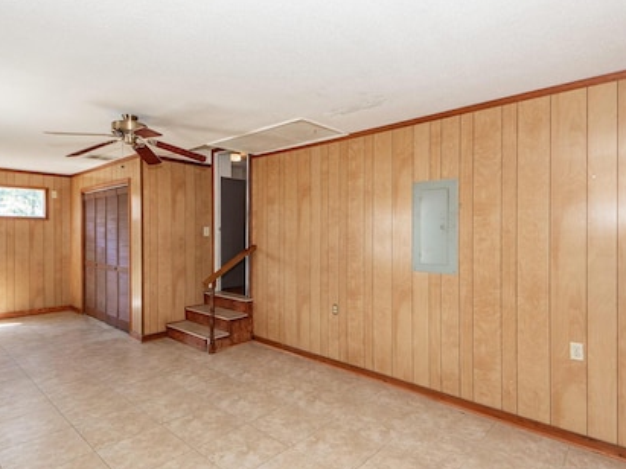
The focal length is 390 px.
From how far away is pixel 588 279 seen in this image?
8.79 ft

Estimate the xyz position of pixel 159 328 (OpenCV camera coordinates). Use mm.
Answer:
(-2089, 1281, 5140)

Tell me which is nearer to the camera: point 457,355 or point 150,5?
point 150,5

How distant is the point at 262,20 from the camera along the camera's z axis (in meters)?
2.00

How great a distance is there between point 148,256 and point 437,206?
12.2 feet

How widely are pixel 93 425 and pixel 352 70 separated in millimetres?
3118

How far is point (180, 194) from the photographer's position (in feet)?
17.7

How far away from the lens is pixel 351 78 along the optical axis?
2719 millimetres

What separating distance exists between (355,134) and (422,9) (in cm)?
212

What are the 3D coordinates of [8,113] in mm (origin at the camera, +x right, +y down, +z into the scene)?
(-2680, -1054, 3413)

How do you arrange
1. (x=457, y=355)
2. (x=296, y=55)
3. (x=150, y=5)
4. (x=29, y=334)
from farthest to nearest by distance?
(x=29, y=334) → (x=457, y=355) → (x=296, y=55) → (x=150, y=5)

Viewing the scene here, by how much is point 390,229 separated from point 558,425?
203 cm

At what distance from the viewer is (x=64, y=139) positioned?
4.39 metres

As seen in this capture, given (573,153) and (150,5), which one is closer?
(150,5)

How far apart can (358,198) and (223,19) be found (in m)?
2.35

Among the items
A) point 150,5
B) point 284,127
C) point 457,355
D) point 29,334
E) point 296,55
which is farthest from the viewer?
point 29,334

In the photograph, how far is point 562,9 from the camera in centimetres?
193

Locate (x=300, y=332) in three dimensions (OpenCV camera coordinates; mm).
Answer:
(-150, 1181, 4549)

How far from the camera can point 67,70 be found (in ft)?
8.38

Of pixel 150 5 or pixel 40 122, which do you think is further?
pixel 40 122

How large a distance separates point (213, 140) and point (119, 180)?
197cm

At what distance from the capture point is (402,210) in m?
3.68

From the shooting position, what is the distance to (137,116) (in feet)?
11.6
